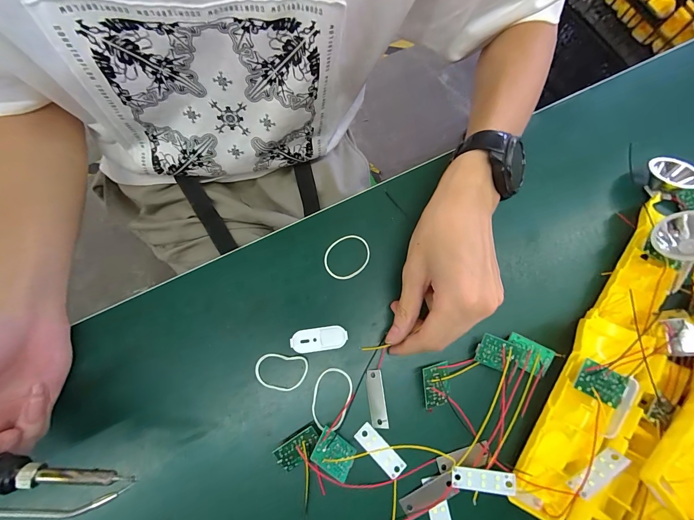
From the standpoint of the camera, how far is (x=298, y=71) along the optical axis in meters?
0.28

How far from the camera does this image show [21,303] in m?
0.24

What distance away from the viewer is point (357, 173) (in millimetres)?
466

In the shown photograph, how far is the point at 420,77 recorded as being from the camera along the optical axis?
1214 mm

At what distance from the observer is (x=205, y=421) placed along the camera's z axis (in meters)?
0.27

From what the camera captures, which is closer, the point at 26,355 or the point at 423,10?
the point at 26,355

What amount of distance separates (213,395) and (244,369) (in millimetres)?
34

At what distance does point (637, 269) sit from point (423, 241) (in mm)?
207

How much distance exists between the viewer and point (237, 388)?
0.27m

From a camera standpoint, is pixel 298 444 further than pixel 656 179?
No

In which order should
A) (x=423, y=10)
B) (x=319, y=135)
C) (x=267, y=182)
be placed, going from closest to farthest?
(x=423, y=10) < (x=319, y=135) < (x=267, y=182)

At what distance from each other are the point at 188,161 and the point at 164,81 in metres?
0.09

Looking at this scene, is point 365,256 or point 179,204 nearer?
point 365,256

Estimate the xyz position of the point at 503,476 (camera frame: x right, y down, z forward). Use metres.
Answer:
(0.119, 0.165, 0.238)

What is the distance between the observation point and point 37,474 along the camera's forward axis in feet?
0.62

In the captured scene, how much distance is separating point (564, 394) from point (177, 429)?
0.32 m

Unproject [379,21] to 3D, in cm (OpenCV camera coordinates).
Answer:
(2.9, -21.2, 27.3)

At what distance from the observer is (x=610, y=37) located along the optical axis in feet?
2.05

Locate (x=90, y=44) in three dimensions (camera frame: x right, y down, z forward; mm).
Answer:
(-198, -166, 238)

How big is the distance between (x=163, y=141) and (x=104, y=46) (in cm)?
11.2

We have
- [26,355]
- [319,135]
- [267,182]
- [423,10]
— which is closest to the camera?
[26,355]

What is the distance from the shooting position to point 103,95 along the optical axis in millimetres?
277

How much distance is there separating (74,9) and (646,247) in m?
0.49
